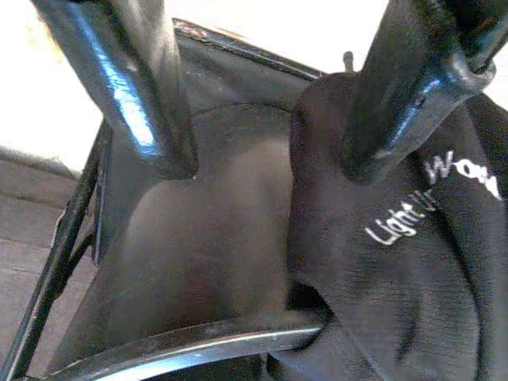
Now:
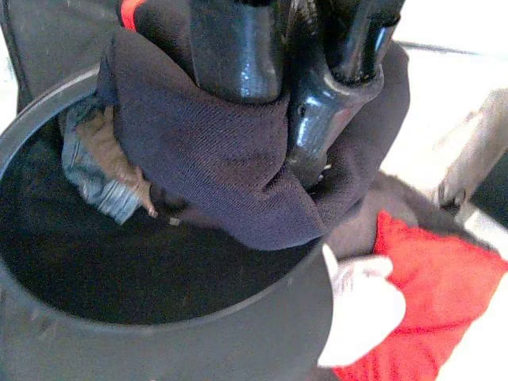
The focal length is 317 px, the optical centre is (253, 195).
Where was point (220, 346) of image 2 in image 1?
out of view
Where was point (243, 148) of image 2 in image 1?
moved
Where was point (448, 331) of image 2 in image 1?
out of view
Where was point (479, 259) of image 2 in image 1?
out of view
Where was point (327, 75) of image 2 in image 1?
moved
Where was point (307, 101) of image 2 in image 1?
moved
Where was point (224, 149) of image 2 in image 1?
moved
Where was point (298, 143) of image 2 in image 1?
moved
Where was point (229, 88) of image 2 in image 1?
moved
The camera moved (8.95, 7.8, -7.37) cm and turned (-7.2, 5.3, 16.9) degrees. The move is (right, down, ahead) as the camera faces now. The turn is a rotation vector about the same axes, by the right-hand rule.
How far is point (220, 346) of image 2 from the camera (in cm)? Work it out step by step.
Match in image 1: out of view, so can't triangulate
Estimated depth ≈ 39.3 cm
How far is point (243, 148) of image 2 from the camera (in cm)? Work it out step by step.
Match in image 1: it moved, so can't triangulate
Estimated depth ≈ 6.6 cm
